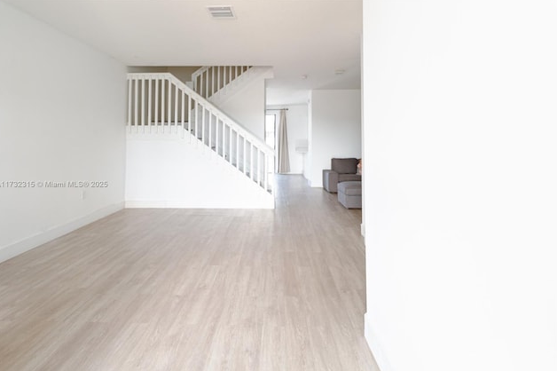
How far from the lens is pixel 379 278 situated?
1446mm

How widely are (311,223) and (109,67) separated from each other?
394 centimetres

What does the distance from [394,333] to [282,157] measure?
1123cm

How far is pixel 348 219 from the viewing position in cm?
468

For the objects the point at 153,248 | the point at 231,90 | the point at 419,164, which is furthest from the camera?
the point at 231,90

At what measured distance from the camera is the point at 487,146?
66cm

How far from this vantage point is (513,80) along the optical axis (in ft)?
1.95

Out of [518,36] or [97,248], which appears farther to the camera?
[97,248]

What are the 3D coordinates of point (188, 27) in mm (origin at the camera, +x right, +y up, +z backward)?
(-1091, 1907, -3819)

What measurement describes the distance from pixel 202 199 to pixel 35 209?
261 centimetres

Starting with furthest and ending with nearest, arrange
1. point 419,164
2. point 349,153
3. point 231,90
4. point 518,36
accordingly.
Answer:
1. point 349,153
2. point 231,90
3. point 419,164
4. point 518,36

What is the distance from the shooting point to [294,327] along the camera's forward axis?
175cm

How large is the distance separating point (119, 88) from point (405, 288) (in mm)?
5579

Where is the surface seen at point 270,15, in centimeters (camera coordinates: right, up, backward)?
(-8, 187, -347)

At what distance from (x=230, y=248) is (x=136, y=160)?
331cm

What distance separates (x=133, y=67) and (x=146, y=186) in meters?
2.31

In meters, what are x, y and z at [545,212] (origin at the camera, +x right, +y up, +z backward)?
(0.44, -0.04, -0.52)

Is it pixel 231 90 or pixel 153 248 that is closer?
pixel 153 248

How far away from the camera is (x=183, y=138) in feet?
18.6

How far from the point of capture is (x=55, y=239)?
3.67 m

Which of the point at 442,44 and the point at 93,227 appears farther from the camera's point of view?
the point at 93,227

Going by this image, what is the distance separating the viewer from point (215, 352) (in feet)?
5.00

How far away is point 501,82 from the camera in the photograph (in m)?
0.62
